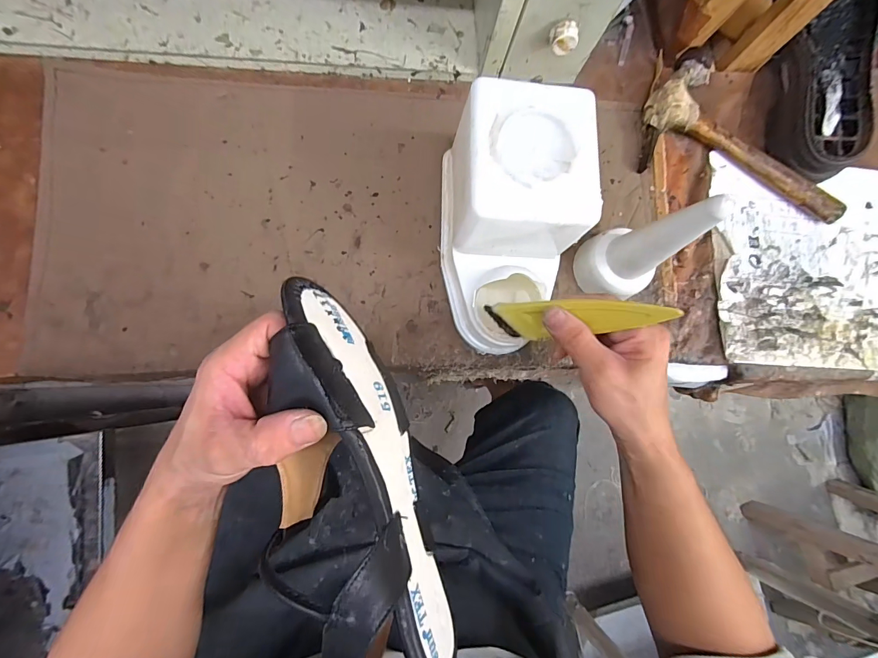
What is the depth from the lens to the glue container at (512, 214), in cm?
34.5
